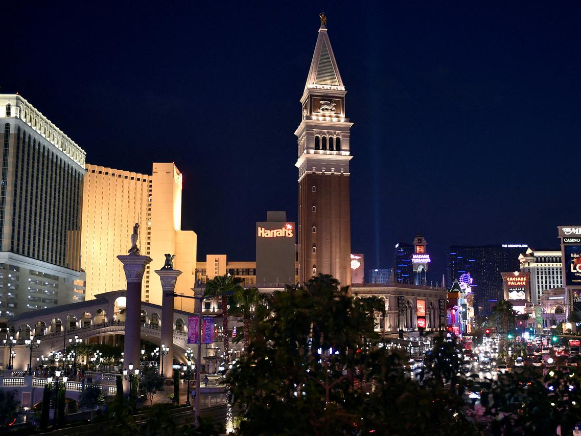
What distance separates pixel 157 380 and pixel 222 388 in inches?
397

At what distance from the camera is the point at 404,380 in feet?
50.7

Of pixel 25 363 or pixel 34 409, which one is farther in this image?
pixel 25 363

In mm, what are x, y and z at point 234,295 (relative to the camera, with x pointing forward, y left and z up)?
(76171, 6382, -8842)

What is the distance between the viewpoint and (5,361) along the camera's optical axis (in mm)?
77799

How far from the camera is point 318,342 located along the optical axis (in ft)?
49.5

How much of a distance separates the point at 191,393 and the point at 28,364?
26.2 m

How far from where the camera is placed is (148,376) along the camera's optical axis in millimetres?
54801

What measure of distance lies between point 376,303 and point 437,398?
6126cm

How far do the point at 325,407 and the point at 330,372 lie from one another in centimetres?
117

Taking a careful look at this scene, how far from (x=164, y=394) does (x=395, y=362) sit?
49.6 metres

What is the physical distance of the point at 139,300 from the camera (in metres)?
56.7

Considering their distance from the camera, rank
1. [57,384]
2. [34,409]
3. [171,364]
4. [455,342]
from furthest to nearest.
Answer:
[171,364], [34,409], [57,384], [455,342]

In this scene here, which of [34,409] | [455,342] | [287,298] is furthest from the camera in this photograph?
[34,409]

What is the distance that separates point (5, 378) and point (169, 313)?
57.6 feet

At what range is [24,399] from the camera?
57068 millimetres

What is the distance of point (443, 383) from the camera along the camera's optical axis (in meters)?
17.3

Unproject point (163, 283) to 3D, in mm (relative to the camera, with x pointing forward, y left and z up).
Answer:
(66842, 12669, -6532)

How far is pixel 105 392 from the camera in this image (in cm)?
5517

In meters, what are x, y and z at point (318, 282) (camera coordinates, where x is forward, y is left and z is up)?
(17.95, -0.74, -1.73)

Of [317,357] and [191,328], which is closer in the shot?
[317,357]

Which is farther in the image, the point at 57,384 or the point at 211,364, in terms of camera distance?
the point at 211,364

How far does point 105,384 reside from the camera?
195 feet
